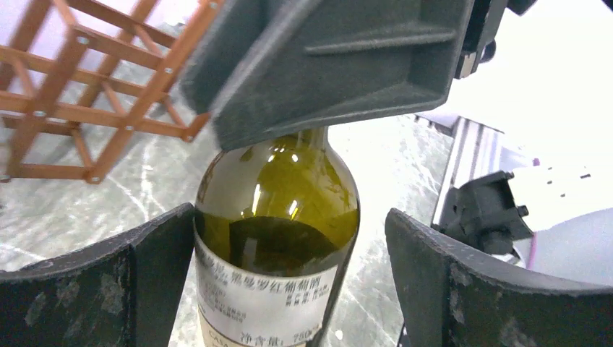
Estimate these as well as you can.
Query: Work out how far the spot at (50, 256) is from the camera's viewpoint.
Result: ~418 millimetres
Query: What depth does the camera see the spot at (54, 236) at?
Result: ~432 millimetres
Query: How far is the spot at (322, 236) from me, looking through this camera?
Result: ~111 millimetres
